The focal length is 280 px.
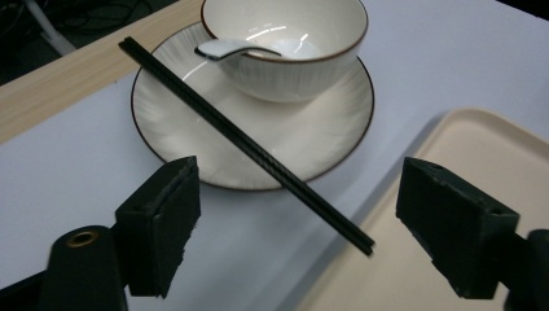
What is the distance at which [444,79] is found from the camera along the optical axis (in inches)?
10.75

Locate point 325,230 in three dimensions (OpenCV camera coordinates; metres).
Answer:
(0.035, 0.050, 0.191)

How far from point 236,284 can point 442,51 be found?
30.3 centimetres

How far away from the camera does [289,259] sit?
0.592ft

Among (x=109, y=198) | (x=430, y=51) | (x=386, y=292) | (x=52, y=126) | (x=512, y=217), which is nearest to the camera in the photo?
(x=512, y=217)

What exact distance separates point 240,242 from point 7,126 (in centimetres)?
24.1

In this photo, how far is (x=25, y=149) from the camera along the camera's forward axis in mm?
214

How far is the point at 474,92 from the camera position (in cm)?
26.5

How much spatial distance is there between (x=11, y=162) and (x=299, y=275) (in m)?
0.226

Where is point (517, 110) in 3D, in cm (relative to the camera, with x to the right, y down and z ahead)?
(22.2, -4.1, 25.5)

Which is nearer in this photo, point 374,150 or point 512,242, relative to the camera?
point 512,242

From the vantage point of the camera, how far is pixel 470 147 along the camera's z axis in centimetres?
22.7

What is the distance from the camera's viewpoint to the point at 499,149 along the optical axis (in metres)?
0.227

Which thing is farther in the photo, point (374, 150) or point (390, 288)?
point (374, 150)

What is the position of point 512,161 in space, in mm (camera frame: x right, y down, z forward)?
(189, 4, 222)

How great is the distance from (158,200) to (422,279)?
173 millimetres

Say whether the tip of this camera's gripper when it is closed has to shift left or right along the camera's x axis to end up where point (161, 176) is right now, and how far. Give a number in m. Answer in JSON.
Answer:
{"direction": "left", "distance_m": 0.041}

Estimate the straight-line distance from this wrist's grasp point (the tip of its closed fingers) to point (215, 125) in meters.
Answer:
0.088

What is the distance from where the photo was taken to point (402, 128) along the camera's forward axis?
0.785ft

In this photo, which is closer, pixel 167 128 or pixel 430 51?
pixel 167 128

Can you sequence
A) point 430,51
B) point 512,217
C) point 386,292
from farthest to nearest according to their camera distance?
point 430,51 > point 386,292 > point 512,217

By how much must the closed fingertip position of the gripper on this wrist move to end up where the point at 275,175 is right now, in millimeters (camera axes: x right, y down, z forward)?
(-9, 4, 55)

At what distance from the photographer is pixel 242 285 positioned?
0.172 m

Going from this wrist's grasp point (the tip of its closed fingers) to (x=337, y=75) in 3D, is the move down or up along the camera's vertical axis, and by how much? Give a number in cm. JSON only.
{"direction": "up", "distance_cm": 6.3}

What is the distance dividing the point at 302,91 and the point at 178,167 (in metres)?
0.126

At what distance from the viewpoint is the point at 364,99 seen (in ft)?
0.716

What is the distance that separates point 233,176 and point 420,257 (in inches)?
5.21
